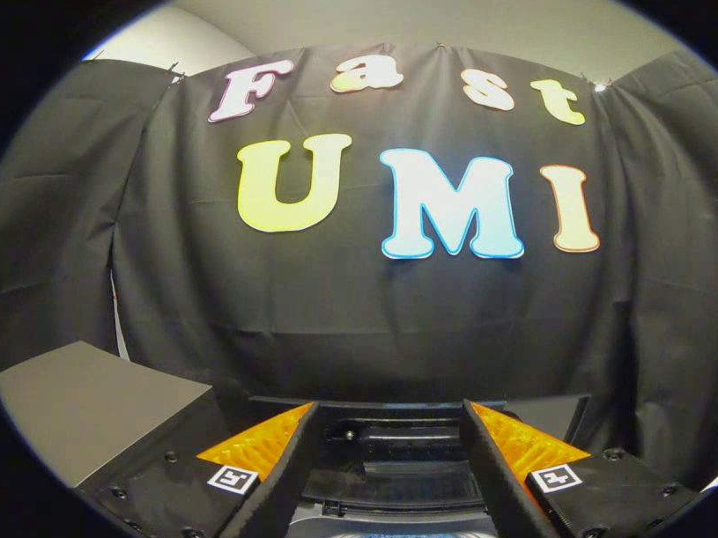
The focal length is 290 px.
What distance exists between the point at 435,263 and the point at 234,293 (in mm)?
521

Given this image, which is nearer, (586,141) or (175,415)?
(175,415)

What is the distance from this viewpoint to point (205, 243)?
2.388 ft

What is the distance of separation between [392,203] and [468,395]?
584 mm

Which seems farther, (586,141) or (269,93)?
(269,93)

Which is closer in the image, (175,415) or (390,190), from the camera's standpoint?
(175,415)

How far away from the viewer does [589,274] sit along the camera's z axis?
1.992 feet

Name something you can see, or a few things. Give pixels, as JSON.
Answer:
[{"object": "dark lid", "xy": [398, 481]}, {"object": "grey flat-topped box", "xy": [90, 401]}]

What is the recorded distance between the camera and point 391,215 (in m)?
0.690

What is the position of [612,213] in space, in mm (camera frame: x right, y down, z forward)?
(744, -221, 601)

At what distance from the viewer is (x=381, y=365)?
2.127ft

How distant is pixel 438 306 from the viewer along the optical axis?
641 mm

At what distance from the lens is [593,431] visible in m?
0.556

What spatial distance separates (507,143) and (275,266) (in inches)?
29.04

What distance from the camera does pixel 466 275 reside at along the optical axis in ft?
2.086

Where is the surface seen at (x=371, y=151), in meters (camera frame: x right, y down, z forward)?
(0.024, -0.366, 0.726)

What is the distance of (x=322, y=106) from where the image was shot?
0.766m

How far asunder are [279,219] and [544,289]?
28.16 inches
